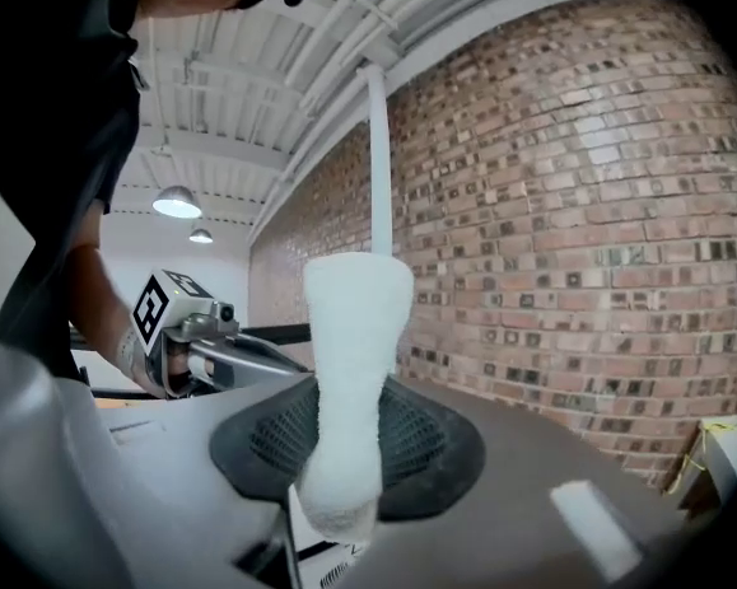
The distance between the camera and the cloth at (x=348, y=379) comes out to 9 centimetres.
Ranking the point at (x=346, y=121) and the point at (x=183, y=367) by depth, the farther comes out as the point at (x=346, y=121).
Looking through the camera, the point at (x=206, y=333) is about 15 centimetres away.
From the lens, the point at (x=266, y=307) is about 281 centimetres away.
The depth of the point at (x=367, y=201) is 108 centimetres.
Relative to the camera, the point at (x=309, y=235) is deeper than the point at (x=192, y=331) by 152 centimetres.
